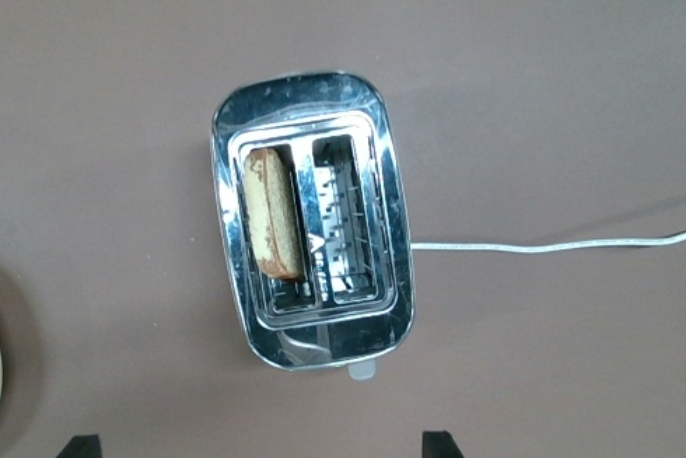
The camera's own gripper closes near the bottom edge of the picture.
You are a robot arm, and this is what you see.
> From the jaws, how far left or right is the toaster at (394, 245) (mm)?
Best guess: 93 mm right.
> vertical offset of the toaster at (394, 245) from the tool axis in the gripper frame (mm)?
The gripper should go 26 mm up.
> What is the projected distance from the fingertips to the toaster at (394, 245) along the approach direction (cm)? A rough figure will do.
29 cm in the pointing direction.
